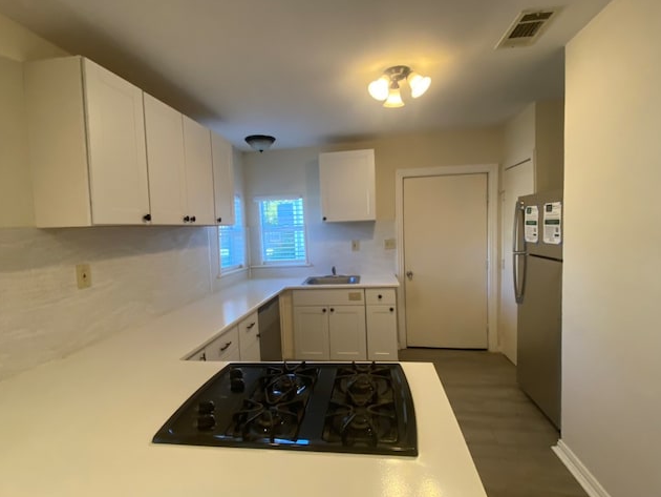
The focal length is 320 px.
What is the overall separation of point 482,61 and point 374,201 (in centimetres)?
158

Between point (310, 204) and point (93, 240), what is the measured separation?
2.28 metres

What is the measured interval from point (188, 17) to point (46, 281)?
1.34 m

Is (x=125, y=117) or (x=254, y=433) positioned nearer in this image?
(x=254, y=433)

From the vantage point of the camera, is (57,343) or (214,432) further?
(57,343)

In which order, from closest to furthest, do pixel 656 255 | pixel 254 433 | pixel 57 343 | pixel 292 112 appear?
pixel 254 433 < pixel 656 255 < pixel 57 343 < pixel 292 112

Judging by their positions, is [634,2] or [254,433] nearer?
[254,433]

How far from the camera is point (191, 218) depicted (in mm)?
2148

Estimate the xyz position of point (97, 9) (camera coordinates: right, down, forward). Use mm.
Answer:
(-976, -996, 1341)

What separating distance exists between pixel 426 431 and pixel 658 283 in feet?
3.71

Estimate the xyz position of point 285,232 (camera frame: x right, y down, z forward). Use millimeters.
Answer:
(-526, -187, 3793)

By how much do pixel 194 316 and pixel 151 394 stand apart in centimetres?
108

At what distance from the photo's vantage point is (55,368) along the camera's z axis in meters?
1.40

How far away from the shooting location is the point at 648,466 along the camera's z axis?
1309 mm

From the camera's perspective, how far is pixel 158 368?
133cm

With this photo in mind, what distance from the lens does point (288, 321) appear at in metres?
3.20

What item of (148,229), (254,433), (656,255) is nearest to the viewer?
(254,433)

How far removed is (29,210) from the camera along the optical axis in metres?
1.41

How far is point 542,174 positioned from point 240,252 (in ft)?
9.86

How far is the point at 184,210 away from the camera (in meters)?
2.07

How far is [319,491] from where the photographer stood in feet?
2.25

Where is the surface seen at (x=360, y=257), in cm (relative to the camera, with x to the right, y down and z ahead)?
(34, 11, 364)

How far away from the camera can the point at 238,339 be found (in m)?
2.12
